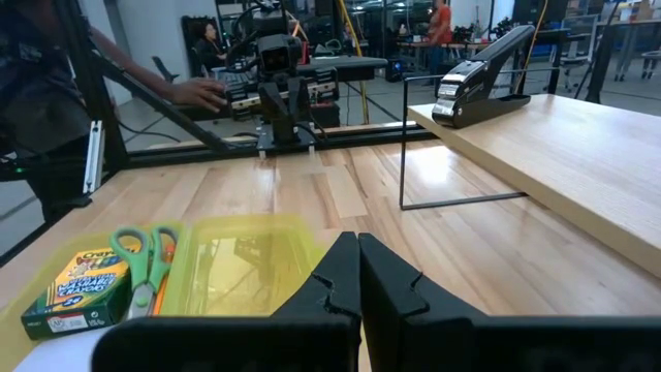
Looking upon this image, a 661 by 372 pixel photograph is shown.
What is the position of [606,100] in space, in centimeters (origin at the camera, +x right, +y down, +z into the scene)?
(342.3, -107.6, 407.5)

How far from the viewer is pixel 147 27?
4442mm

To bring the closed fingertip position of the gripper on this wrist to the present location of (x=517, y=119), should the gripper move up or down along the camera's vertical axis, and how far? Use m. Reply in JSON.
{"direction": "up", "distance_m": 0.088}

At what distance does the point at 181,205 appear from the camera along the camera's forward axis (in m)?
0.550

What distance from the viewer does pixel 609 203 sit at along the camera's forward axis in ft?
0.578

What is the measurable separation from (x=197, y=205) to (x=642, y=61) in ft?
20.791

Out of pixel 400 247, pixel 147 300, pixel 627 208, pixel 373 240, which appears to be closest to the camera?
pixel 373 240

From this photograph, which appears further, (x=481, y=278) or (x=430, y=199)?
(x=430, y=199)

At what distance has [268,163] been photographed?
70.4cm

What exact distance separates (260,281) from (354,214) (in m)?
0.182

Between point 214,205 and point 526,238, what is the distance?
1.484 ft

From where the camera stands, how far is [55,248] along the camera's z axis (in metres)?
0.448

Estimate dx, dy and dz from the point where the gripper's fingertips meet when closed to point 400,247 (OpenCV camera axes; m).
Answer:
(0.078, 0.055, 0.304)

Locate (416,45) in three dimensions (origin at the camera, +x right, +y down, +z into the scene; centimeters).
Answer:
(130.9, -211.3, 495.7)

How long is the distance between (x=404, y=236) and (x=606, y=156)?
23.9cm

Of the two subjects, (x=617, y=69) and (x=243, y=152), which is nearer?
(x=243, y=152)

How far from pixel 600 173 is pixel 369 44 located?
17.113 feet

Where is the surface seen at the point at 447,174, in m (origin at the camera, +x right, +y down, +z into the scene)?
(0.214, -0.025, 0.602)

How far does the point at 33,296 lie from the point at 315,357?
1.487 feet

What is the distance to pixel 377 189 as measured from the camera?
560 millimetres

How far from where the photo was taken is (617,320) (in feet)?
0.117

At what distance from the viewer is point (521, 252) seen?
391 millimetres

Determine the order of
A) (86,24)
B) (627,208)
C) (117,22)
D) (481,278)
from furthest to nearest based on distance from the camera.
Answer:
1. (117,22)
2. (86,24)
3. (481,278)
4. (627,208)

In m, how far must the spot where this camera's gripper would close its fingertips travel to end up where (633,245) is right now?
0.134

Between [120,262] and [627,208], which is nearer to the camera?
[627,208]

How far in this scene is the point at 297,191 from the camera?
0.574m

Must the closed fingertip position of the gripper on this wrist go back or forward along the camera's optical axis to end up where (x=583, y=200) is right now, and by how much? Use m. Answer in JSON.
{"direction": "forward", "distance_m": 0.071}
